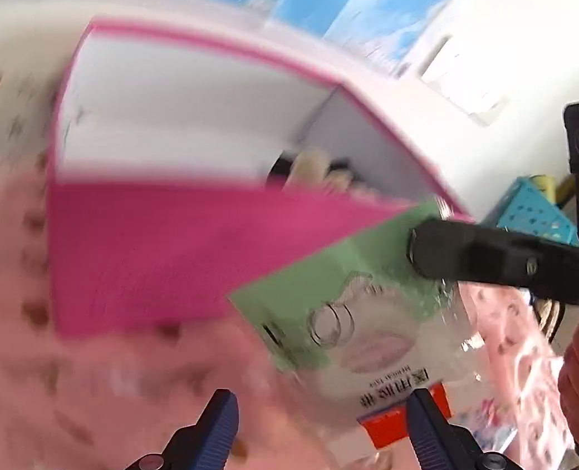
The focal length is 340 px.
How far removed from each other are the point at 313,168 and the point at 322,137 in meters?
0.178

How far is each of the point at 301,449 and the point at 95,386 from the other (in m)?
0.100

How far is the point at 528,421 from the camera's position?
0.763 feet

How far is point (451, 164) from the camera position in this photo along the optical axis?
626 millimetres

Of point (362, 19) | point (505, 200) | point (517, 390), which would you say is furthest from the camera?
point (505, 200)

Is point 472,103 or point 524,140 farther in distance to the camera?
point 524,140

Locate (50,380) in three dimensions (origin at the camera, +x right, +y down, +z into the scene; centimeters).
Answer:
(-10.5, 5.5, 11.1)

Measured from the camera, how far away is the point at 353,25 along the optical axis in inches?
14.26

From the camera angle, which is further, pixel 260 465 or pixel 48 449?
pixel 260 465

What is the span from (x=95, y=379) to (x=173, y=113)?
10.97 inches

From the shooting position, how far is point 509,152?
672 millimetres

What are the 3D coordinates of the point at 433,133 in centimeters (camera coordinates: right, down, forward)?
(24.5, -18.9, 54.8)

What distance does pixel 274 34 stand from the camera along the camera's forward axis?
1.120ft

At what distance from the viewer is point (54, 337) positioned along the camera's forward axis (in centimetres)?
12.7

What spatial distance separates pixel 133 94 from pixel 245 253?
0.780 feet

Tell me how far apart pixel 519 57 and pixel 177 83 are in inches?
22.67

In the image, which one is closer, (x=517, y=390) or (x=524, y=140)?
(x=517, y=390)

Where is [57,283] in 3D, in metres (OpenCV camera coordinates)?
(-0.094, 0.014, 0.114)

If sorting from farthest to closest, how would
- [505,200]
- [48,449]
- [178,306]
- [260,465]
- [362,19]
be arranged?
[505,200] → [362,19] → [178,306] → [260,465] → [48,449]

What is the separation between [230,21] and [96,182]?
30.0 centimetres

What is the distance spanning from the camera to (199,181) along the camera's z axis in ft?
0.391

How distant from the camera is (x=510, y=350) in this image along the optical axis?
0.292m

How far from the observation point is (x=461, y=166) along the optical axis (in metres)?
0.644
